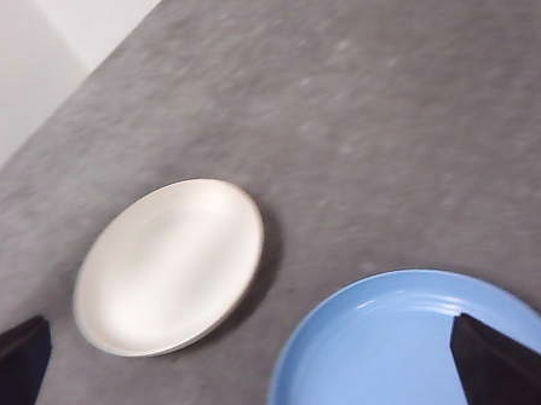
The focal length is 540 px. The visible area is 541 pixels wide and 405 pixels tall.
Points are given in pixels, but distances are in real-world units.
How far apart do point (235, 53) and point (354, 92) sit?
21.7 cm

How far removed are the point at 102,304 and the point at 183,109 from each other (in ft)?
0.96

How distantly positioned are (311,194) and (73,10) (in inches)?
39.78

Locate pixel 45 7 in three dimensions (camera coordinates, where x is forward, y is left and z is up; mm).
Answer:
(1334, 556, 482)

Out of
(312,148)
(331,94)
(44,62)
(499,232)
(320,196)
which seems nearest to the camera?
(499,232)

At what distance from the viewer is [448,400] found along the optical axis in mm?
371

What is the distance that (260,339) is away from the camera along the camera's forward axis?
453mm

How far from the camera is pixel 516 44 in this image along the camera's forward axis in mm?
561

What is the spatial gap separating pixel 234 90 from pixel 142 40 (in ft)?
0.91

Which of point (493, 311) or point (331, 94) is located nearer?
point (493, 311)

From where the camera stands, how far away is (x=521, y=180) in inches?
18.06

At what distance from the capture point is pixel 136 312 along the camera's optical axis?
0.52m

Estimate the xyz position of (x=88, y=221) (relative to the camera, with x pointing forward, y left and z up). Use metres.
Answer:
(0.641, 0.216, -0.023)

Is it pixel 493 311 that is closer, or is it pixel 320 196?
pixel 493 311

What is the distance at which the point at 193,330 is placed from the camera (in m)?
0.47

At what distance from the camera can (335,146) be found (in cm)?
56.4

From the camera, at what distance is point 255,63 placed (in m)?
0.72

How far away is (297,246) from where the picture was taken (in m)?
0.50

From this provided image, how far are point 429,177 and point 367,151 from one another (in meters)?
0.07

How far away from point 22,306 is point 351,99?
0.43 m

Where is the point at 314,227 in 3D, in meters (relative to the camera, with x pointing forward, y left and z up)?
(0.506, -0.040, -0.024)

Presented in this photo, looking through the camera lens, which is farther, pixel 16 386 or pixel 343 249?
pixel 343 249

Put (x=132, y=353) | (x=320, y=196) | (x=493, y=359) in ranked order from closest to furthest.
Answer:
(x=493, y=359)
(x=132, y=353)
(x=320, y=196)
